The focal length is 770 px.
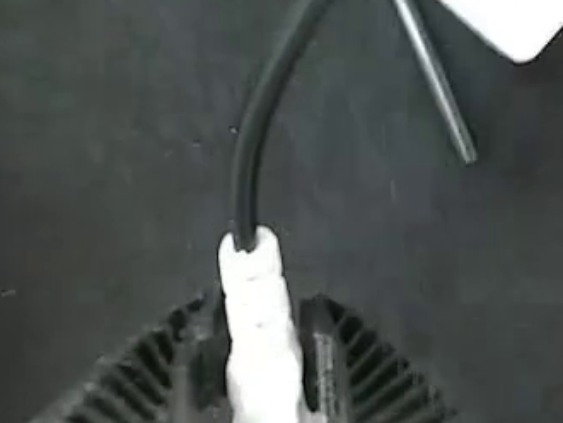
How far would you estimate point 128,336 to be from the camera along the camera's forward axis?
21.2 centimetres

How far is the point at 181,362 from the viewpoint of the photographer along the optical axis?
11.2cm

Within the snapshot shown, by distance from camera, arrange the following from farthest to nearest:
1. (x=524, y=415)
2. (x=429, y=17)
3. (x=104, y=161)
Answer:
(x=524, y=415), (x=104, y=161), (x=429, y=17)

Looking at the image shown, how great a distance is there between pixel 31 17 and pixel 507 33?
4.06 inches

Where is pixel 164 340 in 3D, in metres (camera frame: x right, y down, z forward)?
(-0.018, 0.020, 0.118)

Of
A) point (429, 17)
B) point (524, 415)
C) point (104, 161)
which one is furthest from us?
point (524, 415)

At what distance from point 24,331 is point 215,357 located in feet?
0.36

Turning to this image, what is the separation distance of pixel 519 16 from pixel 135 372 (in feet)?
0.32

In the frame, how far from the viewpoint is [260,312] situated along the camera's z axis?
12.5 cm

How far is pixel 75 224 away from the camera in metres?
0.20

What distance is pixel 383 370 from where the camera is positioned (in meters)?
0.11

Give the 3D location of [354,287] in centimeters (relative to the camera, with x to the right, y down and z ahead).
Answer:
(1.9, 2.0, 20.0)

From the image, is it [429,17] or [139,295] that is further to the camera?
[139,295]

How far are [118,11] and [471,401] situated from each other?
13.8 centimetres

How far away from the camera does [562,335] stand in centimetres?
20.2

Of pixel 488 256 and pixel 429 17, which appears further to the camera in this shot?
pixel 488 256

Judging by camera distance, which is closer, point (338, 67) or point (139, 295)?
point (338, 67)

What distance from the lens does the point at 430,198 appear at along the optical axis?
0.19 meters

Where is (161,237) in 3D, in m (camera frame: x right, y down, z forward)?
(-0.031, 0.007, 0.199)

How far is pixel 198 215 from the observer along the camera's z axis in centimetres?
19.5

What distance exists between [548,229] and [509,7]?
0.210ft

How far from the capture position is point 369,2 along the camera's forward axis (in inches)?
6.61
